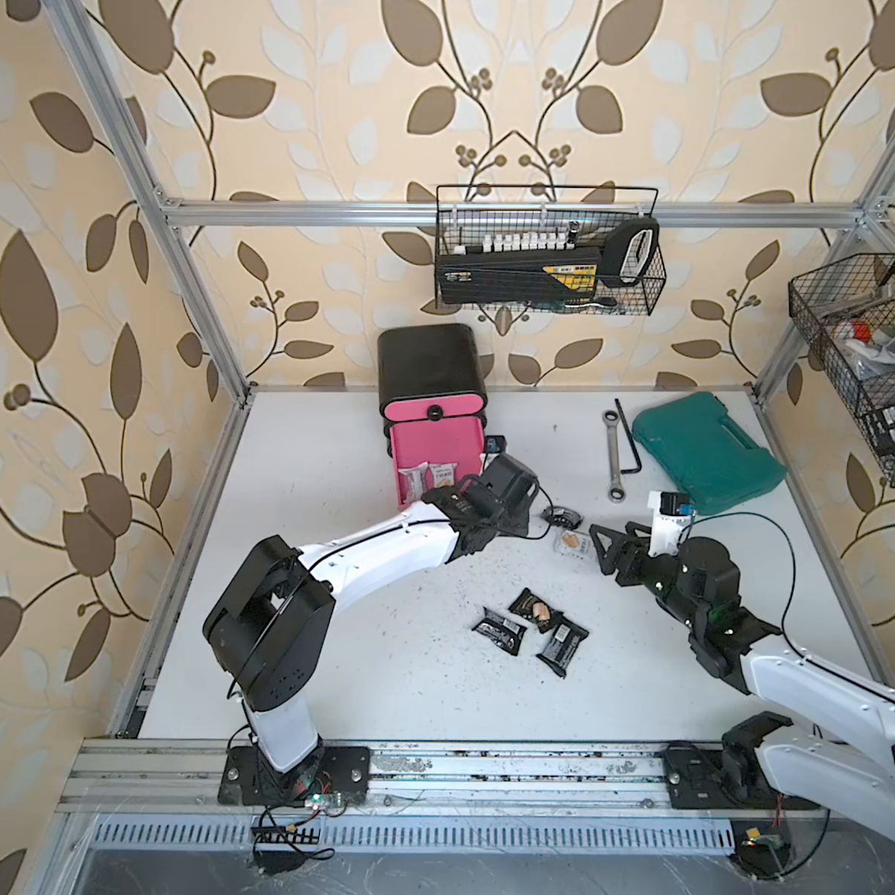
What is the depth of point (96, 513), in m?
0.807
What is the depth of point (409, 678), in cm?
84.7
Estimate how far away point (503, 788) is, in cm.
74.9
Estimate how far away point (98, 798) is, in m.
0.743
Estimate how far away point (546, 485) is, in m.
1.074
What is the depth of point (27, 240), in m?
0.684
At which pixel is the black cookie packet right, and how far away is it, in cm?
(559, 649), 85.6 cm
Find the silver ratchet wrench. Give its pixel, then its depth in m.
(616, 494), 1.047 m
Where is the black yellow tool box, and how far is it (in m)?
(577, 263), 0.823 m
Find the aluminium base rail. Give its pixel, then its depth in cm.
(534, 782), 76.4 cm
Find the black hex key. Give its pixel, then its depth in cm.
(617, 401), 120.0 cm
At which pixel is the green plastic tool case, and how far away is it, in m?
(713, 462), 1.085 m
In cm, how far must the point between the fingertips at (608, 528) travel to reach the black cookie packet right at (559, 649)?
20.5
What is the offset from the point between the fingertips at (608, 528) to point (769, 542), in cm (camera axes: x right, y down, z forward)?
17.3, -0.3, -14.0
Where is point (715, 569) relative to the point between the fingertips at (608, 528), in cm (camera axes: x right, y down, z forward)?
7.0, 1.5, -21.4
